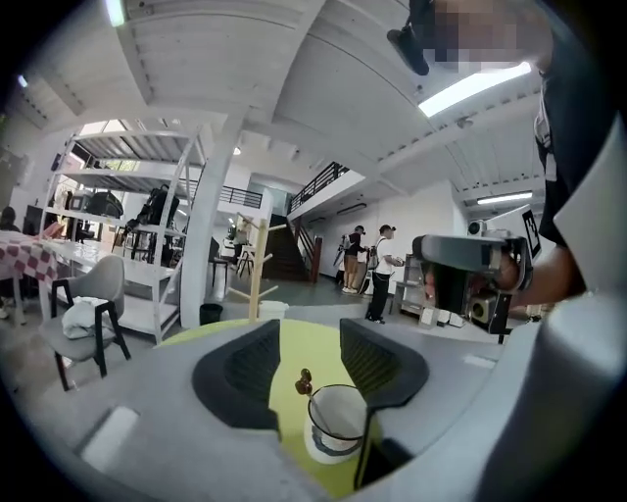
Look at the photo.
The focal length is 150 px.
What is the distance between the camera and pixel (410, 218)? 332.4 cm.
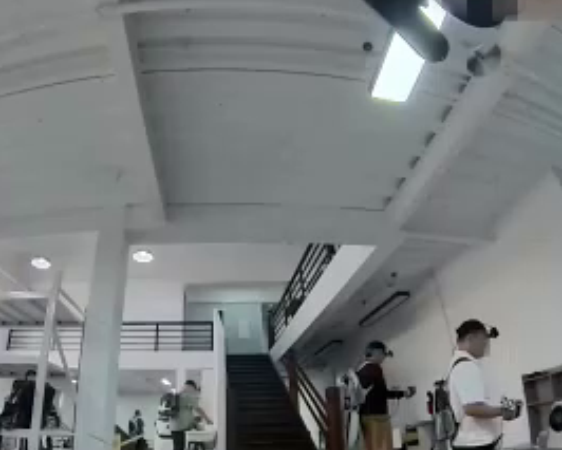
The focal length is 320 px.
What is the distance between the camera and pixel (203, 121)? 226.9 cm.
